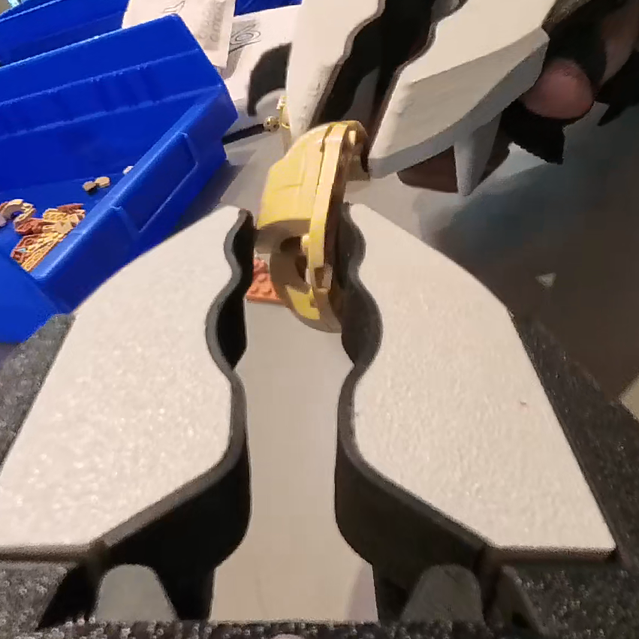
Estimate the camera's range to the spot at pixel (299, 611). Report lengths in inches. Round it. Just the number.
7

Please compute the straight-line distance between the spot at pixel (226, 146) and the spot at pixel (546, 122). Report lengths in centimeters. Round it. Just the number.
30

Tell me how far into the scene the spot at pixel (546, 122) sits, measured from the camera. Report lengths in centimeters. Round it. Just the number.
19

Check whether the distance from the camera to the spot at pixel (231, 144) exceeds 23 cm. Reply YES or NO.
YES

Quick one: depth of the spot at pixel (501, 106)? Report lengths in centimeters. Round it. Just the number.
15

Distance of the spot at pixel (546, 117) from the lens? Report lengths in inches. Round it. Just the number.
7

